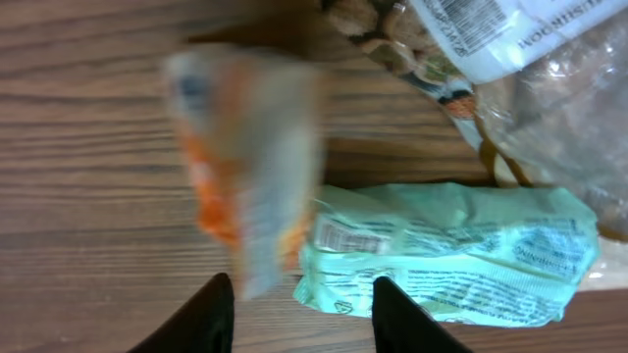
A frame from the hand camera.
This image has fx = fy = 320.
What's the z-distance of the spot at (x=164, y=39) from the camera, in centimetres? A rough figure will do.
About 11 cm.
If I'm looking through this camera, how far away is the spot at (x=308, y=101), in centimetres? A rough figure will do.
10 cm.
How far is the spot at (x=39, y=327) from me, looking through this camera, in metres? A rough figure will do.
Approximately 0.20 m.
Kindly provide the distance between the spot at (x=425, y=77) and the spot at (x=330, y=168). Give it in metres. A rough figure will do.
About 0.05 m.
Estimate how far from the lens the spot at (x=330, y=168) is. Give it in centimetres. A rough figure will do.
14 cm from the camera.
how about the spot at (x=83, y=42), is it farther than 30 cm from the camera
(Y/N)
N
